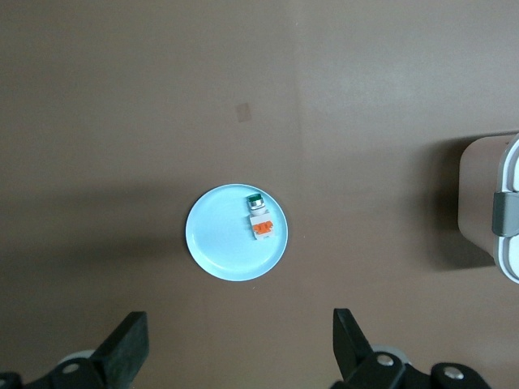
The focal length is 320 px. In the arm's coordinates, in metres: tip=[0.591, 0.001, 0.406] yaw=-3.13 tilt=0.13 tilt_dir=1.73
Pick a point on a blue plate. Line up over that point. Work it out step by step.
Blue plate: at (224, 246)
Where the gripper would land: (251, 183)
Error right in the picture ~ -0.054 m
Error up in the picture ~ -0.117 m
Picture right, in the arm's axes = (cos(yaw), sin(yaw)) = (cos(-3.13), sin(-3.13)) = (-1.000, -0.012)
Picture up, in the arm's axes = (-sin(yaw), cos(yaw)) = (0.012, -1.000)
Move = error right * picture right + error up * picture up = -0.054 * (-1.000, -0.012) + (-0.117) * (0.012, -1.000) = (0.053, 0.118) m
New position = tip + move = (0.591, 0.001) + (0.053, 0.118) = (0.644, 0.119) m
Distance to move = sqrt(0.053**2 + 0.118**2) = 0.129 m
Lined up before moving (within 0.02 m)? 0.129 >= 0.02, so no
